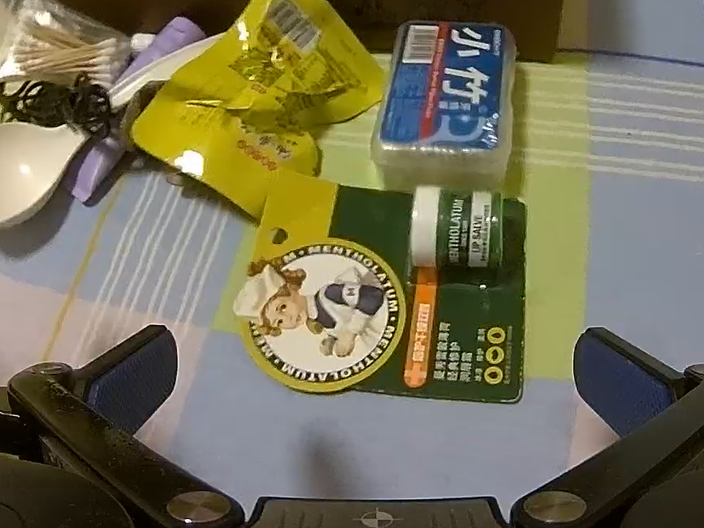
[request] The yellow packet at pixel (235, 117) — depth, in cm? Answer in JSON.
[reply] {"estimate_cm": 26.2}
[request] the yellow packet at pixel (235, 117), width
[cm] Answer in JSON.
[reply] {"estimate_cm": 7.0}
